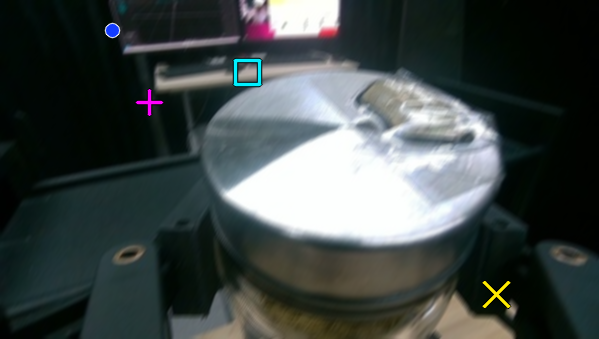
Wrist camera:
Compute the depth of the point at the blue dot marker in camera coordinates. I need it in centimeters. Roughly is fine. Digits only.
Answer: 160
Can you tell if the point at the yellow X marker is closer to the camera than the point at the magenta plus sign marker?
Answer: yes
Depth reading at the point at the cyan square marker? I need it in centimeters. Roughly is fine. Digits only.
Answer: 161
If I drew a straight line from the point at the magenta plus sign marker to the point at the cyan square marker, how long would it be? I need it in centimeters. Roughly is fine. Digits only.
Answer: 68
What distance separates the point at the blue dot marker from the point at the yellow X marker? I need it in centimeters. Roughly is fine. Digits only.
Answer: 200
